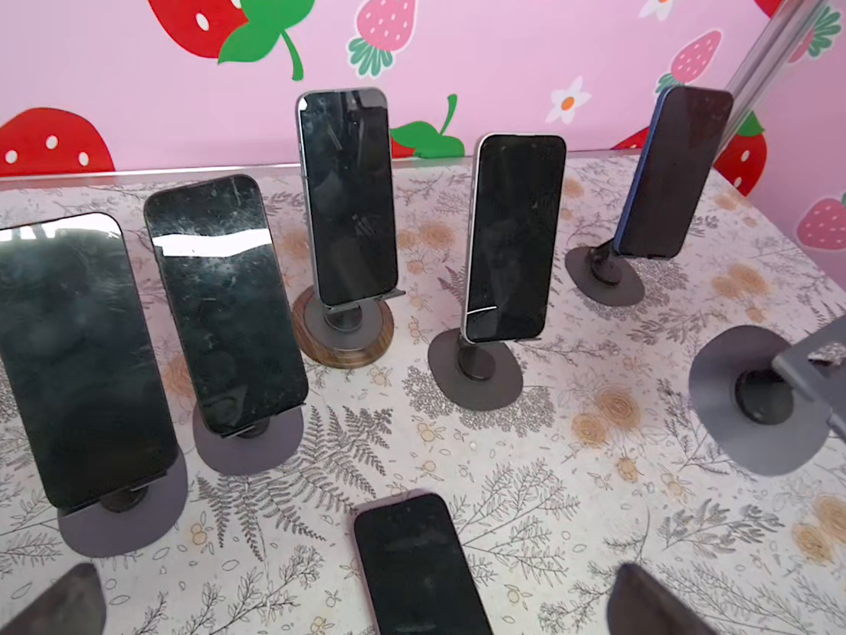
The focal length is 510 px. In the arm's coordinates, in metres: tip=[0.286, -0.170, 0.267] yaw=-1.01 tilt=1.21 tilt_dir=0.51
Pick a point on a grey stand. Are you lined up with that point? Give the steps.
Grey stand: at (479, 376)
Where the gripper would land if lowered vertically: below the image
Gap right in the image ≈ 0.144 m
Gap up in the image ≈ 0.227 m
Image right, in the arm's axes = (cos(yaw), sin(yaw)) = (cos(-1.01), sin(-1.01)) = (0.532, -0.847)
Image up, in the arm's axes = (-sin(yaw), cos(yaw)) = (0.847, 0.532)
Move = gap right × image right + gap up × image up = 0.144 × (0.532, -0.847) + 0.227 × (0.847, 0.532) = (0.269, -0.001) m
Target = tip + move = (0.286, -0.170) + (0.269, -0.001) = (0.555, -0.171) m
Distance to move = √(0.269² + (-0.001)²) = 0.269 m
Lined up (within 0.02 m)? 0.269 ≥ 0.02, so no
